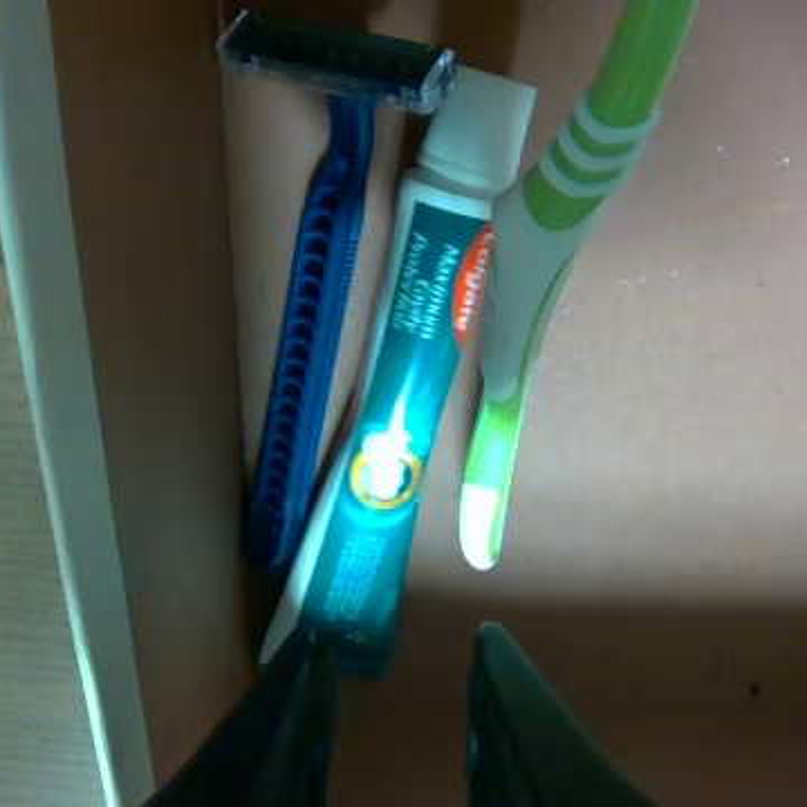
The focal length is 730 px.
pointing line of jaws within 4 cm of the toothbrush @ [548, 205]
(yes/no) No.
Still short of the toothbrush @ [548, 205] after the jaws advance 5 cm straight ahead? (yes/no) Yes.
